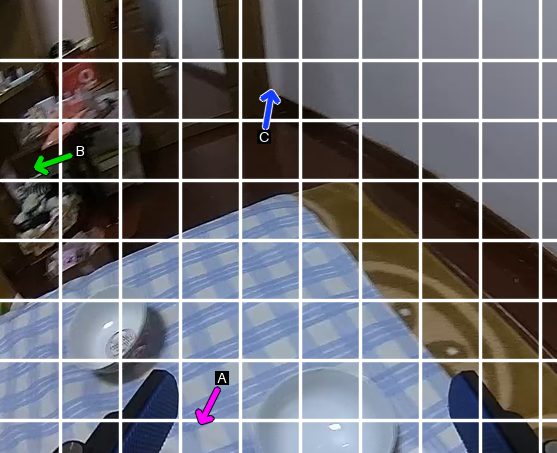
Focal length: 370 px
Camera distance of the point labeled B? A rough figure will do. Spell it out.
fifty-four inches
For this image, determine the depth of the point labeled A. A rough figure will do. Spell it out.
thirteen inches
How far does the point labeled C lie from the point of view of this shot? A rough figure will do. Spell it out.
eighty-six inches
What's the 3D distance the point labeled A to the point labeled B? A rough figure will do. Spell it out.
sixty inches
